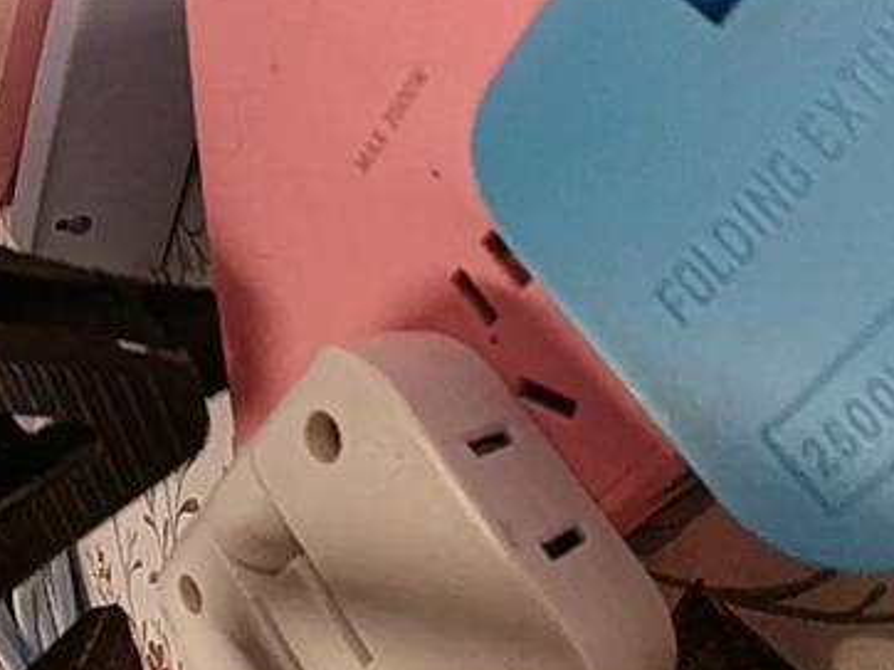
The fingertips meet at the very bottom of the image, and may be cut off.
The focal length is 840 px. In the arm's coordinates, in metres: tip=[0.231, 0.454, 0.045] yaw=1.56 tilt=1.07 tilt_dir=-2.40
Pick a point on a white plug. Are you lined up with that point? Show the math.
White plug: at (416, 624)
Spot straight below the gripper: (401, 650)
Error right in the image ≈ 0.015 m
Error up in the image ≈ 0.008 m
Image right, in the arm's axes = (cos(yaw), sin(yaw)) = (cos(1.56), sin(1.56)) = (0.011, 1.000)
Image up, in the arm's axes = (-sin(yaw), cos(yaw)) = (-1.000, 0.011)
Move = error right × image right + error up × image up = 0.015 × (0.011, 1.000) + 0.008 × (-1.000, 0.011) = (-0.008, 0.015) m
Target = tip + move = (0.231, 0.454) + (-0.008, 0.015) = (0.223, 0.469) m
Distance to move = √((-0.008)² + 0.015²) = 0.017 m
Lined up (within 0.02 m)? 0.017 < 0.02, so yes
